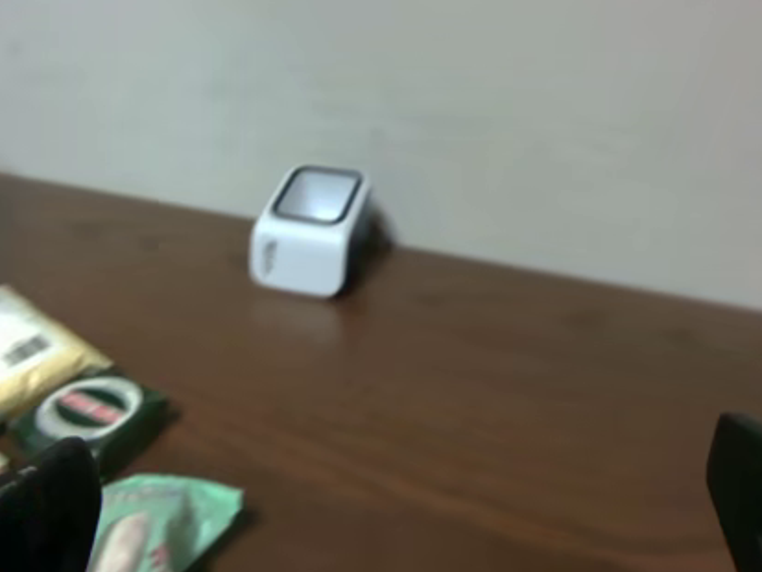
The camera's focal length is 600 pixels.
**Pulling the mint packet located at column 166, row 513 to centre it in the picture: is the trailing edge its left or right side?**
left

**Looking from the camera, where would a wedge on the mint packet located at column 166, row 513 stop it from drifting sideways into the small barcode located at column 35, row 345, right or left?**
left

